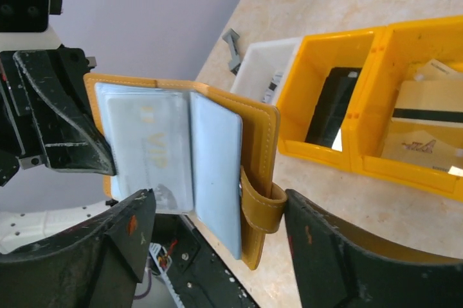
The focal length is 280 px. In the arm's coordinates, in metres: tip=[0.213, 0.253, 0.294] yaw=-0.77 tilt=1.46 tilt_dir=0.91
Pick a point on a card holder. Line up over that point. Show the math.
Card holder: pixel (263, 196)
Spot straight below the gripper: (230, 199)
Error right in the picture ≈ 0.022 m
Error up in the picture ≈ -0.004 m
Picture right, in the arm's axes = (cos(yaw), sin(yaw)) = (cos(-0.77), sin(-0.77)) = (0.718, -0.696)
Picture up, in the arm's axes = (-sin(yaw), cos(yaw)) = (0.696, 0.718)
Move = error right * picture right + error up * picture up = 0.022 * (0.718, -0.696) + (-0.004) * (0.696, 0.718) = (0.013, -0.018) m
New position = tip + move = (0.213, 0.253) + (0.013, -0.018) = (0.226, 0.235) m
Distance to move = sqrt(0.013^2 + (-0.018)^2) = 0.022 m
Lined up before moving (within 0.02 m)? 0.022 >= 0.02, so no
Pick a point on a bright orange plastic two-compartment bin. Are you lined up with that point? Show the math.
Bright orange plastic two-compartment bin: pixel (343, 49)
Spot straight below the gripper: (230, 199)
Error right in the picture ≈ 0.047 m
Error up in the picture ≈ 0.281 m
Picture right, in the arm's axes = (cos(yaw), sin(yaw)) = (cos(-0.77), sin(-0.77)) = (0.718, -0.696)
Picture up, in the arm's axes = (-sin(yaw), cos(yaw)) = (0.696, 0.718)
Move = error right * picture right + error up * picture up = 0.047 * (0.718, -0.696) + 0.281 * (0.696, 0.718) = (0.229, 0.169) m
New position = tip + move = (0.213, 0.253) + (0.229, 0.169) = (0.442, 0.422) m
Distance to move = sqrt(0.229^2 + 0.169^2) = 0.285 m
Lined up (within 0.02 m)? 0.285 >= 0.02, so no
